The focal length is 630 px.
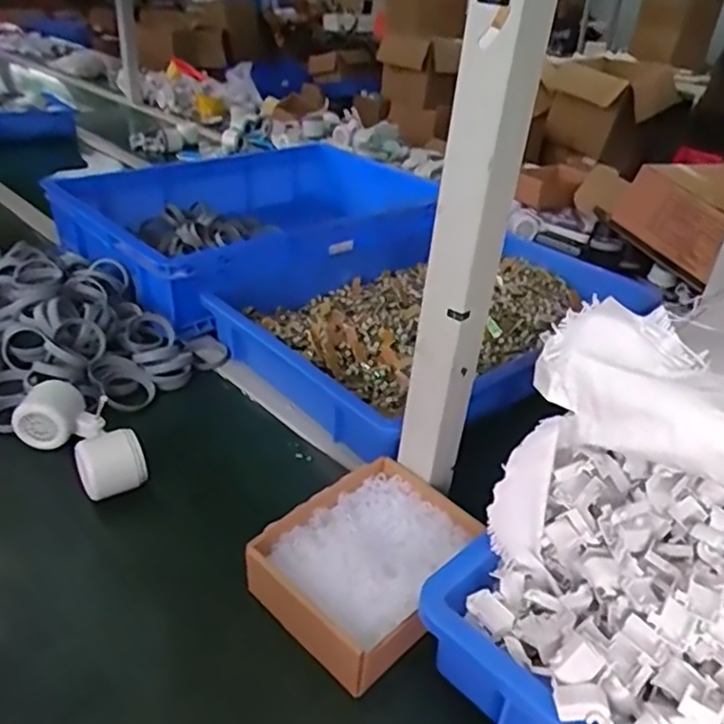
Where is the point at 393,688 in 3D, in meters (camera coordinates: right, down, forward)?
(0.024, 0.242, 0.467)

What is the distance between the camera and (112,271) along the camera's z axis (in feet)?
2.856

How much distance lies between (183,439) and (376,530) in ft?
0.871

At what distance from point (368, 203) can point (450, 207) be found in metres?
0.600

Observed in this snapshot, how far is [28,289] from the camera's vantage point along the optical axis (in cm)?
80.7

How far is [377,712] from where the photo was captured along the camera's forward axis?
0.450 meters

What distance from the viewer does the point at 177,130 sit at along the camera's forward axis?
1.708 metres

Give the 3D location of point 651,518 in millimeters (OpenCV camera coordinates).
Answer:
(208, 113, 453)

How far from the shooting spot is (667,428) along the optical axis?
1.224ft

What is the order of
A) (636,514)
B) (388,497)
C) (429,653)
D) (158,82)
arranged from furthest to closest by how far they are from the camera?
(158,82) > (388,497) > (429,653) > (636,514)

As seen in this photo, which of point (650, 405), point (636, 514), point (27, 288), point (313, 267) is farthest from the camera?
point (313, 267)

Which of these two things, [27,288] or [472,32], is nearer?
[472,32]

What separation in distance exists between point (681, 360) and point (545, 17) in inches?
9.61

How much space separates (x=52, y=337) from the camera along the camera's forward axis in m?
0.742

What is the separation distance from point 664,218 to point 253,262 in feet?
2.381

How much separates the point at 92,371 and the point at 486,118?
547 millimetres

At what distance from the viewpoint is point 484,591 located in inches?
17.69

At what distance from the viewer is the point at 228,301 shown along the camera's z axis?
848 millimetres

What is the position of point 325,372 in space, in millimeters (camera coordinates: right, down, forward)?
(-44, 13, 756)

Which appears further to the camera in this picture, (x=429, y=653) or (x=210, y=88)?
(x=210, y=88)

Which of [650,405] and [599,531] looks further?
[599,531]

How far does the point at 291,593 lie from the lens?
48.3 cm

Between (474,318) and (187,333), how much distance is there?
0.485 metres
